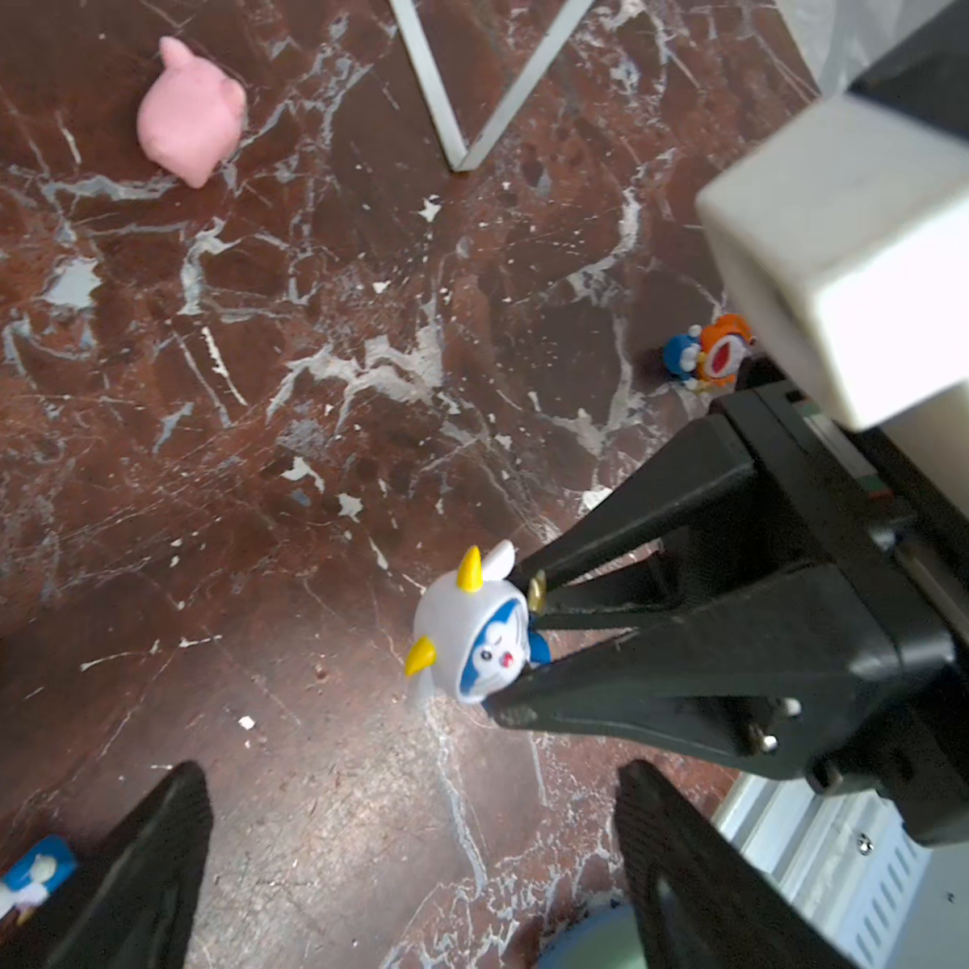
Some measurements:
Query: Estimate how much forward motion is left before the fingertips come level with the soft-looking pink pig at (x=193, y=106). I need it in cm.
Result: About 18 cm along the axis.
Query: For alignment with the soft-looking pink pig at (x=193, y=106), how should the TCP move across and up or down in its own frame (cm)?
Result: You'd move 8 cm to the left and 11 cm up.
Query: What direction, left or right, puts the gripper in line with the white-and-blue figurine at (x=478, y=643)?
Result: For the white-and-blue figurine at (x=478, y=643), it's right.
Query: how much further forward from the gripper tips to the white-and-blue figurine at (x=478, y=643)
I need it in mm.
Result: 33 mm from the fingertips.
